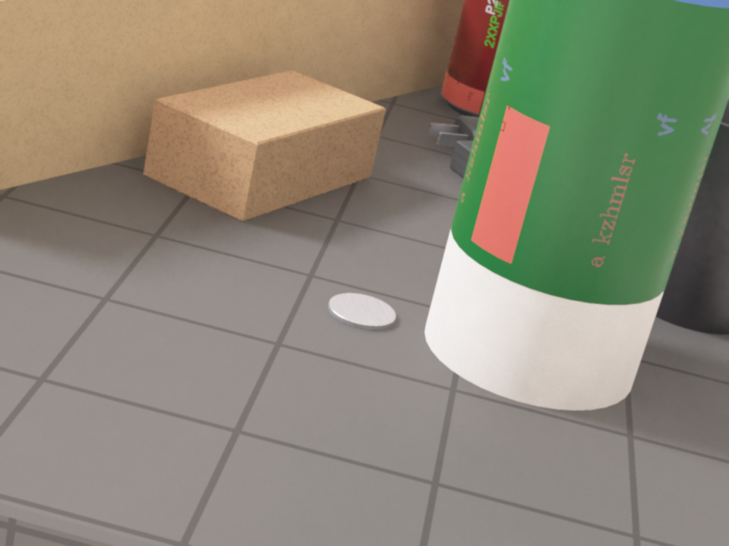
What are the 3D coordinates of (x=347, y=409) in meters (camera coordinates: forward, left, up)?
(0.433, 0.005, -0.043)

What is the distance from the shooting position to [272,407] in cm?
42.4

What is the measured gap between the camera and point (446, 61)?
782mm

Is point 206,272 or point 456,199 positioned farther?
point 456,199

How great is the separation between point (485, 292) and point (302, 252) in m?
0.102

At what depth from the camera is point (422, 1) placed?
73.3 cm

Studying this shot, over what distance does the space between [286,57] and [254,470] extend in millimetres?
303

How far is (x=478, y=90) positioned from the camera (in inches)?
28.79

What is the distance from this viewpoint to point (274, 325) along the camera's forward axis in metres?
0.474

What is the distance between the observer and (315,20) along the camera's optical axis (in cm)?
65.8

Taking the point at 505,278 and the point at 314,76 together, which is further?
the point at 314,76

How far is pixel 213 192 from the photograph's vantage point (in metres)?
0.553

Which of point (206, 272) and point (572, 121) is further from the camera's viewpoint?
point (206, 272)

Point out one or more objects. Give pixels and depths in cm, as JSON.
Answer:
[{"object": "coin", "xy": [361, 311], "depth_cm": 49.4}]

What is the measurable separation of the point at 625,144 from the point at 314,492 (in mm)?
142

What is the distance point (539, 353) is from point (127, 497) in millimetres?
152

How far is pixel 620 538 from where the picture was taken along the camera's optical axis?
39.9cm

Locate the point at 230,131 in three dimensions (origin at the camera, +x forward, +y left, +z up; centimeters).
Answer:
(54.1, 5.2, 5.5)
